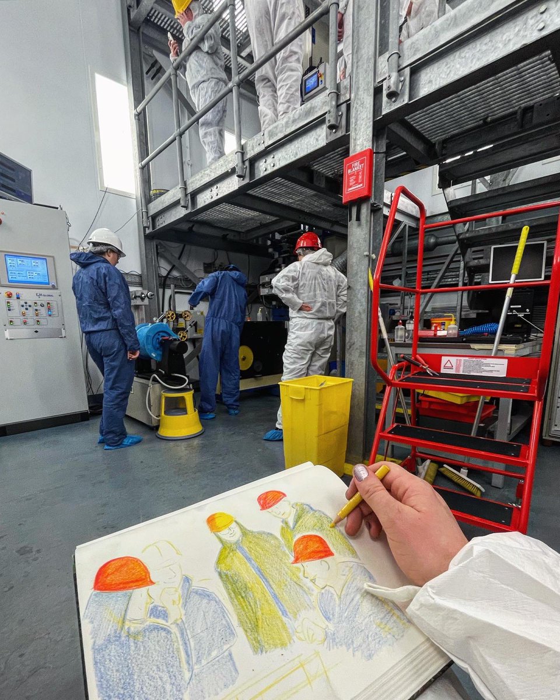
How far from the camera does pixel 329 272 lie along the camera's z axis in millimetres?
2361

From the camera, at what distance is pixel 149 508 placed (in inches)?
59.2

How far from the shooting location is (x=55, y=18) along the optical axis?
322 centimetres

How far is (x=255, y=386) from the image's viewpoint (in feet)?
12.3

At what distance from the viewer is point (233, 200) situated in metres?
3.04

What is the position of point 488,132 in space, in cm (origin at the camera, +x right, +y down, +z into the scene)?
(134, -139, 193)

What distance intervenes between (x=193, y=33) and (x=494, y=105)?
264 cm

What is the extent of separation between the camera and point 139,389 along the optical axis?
109 inches

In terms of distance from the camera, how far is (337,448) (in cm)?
181

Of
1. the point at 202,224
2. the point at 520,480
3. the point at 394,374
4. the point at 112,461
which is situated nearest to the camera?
the point at 394,374

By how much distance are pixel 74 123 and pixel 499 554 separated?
15.9 ft

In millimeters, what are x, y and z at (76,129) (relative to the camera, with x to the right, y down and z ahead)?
(-2290, -2480, 3395)

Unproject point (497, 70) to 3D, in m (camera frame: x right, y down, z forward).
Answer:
(0.97, -1.25, 1.34)

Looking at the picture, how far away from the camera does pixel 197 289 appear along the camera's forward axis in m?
3.02

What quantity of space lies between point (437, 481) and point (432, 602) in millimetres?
1586

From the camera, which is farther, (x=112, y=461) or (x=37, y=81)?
(x=37, y=81)

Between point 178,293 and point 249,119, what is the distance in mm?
3245

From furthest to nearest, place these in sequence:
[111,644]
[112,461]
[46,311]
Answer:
1. [46,311]
2. [112,461]
3. [111,644]

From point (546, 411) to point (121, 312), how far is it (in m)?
3.20

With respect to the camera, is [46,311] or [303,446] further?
[46,311]

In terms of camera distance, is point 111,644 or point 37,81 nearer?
point 111,644

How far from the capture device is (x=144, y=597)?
0.48m

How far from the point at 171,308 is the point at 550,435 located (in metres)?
4.10
